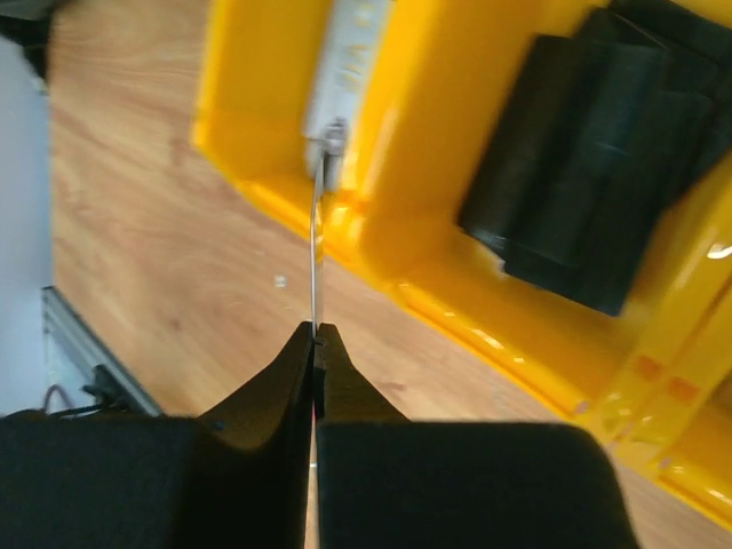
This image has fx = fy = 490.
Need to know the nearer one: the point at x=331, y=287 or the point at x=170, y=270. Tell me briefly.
Looks like the point at x=331, y=287.
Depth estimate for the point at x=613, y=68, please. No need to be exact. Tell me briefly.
19 cm from the camera.
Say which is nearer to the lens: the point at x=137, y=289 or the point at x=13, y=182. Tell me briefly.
I'd say the point at x=137, y=289.
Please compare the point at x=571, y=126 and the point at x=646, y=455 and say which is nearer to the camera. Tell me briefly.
The closer one is the point at x=646, y=455.
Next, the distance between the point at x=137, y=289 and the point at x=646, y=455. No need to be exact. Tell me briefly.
It comes to 49 cm.
